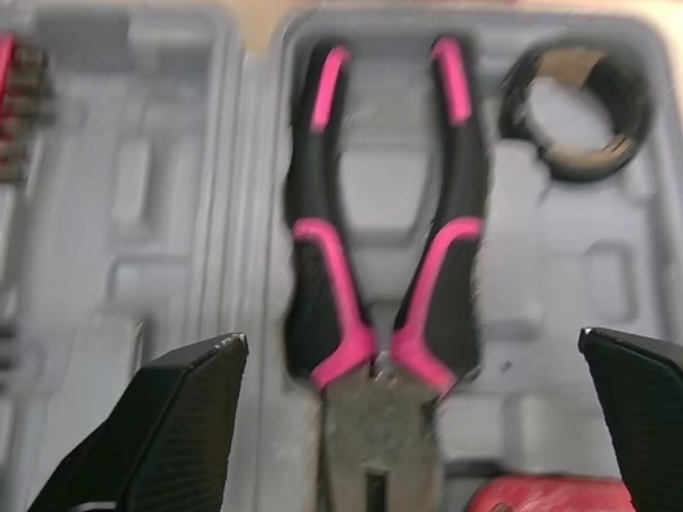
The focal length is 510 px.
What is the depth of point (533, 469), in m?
0.123
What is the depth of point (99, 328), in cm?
13.2
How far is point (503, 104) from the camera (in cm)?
15.5
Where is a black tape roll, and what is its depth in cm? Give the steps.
Position in the image: (583, 66)
Opposite edges: (513, 66), (635, 152)
Span in the image = √((635 - 513)² + (152 - 66)²) = 149 px
True span ≈ 4.5 cm
Distance = focal length × true span / span in the image = 510 × 4.5 / 149 = 15.4 cm
